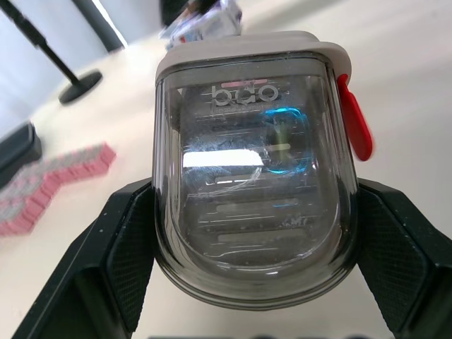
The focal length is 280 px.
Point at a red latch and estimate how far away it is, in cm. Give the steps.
Position in the image: (358, 132)
Opposite edges: (337, 80), (368, 157)
Apparent size = sqrt((368 - 337)^2 + (157 - 80)^2) = 83 px
Actual size ≈ 3.1 cm
Distance from the camera = focal length * actual size / apparent size = 280 * 3.1 / 83 = 10.5 cm
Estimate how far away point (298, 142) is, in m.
0.089
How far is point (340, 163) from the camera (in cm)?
8.6
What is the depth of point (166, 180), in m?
0.089
